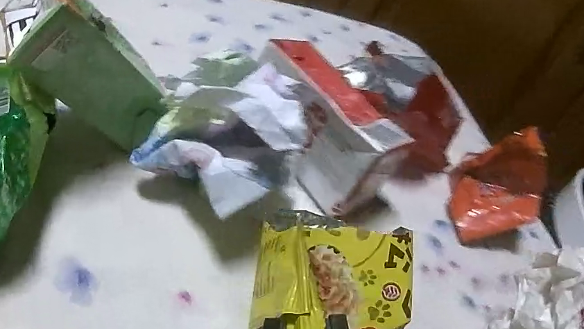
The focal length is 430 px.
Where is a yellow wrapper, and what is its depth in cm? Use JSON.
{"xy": [322, 267], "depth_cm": 13.1}
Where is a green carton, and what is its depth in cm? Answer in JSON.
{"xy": [60, 41], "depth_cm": 12.9}
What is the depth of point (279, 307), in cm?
12.3
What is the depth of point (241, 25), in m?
0.297
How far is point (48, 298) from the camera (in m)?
0.138
